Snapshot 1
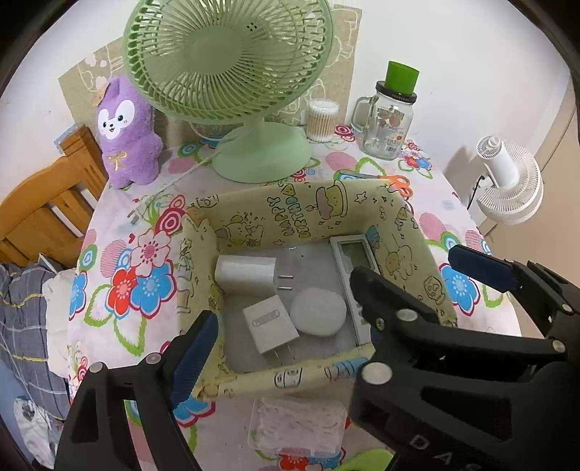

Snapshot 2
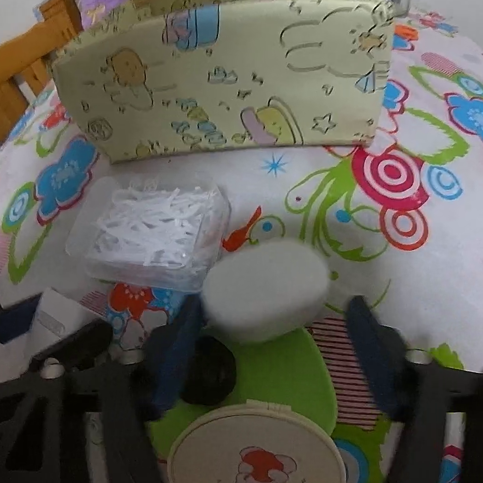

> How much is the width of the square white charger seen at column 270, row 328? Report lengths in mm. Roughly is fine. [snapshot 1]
Just about 39 mm.
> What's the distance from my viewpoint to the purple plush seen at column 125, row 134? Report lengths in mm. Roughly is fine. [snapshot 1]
The camera is 250 mm from the purple plush seen at column 125, row 134.
